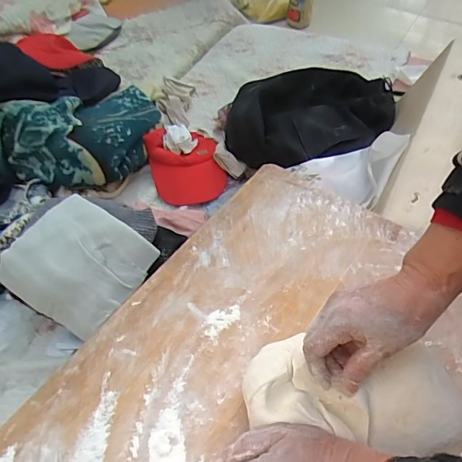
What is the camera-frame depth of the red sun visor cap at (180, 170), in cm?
101.4
